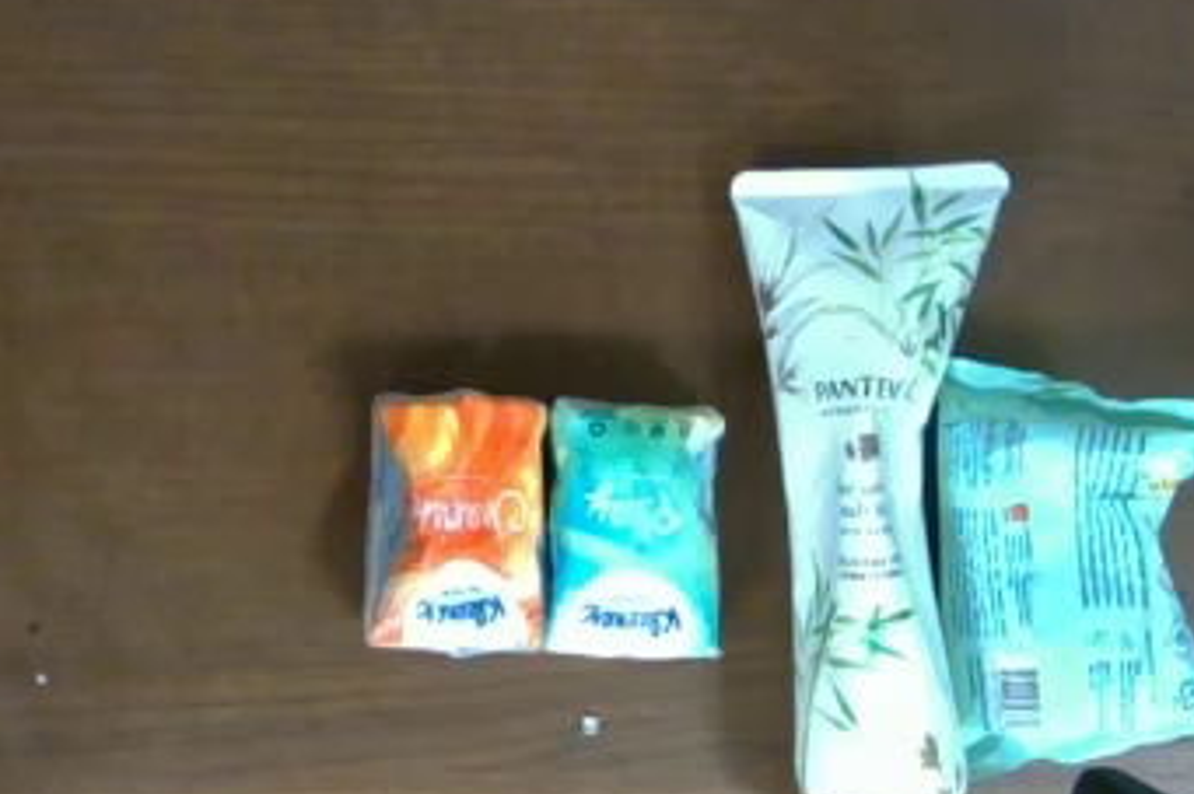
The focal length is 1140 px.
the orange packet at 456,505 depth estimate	32.7 centimeters
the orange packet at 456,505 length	7.5 centimeters
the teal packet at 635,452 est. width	4.6 centimeters
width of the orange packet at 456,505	5.0 centimeters
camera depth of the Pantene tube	32.2 centimeters
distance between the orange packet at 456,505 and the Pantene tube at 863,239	13.8 centimeters
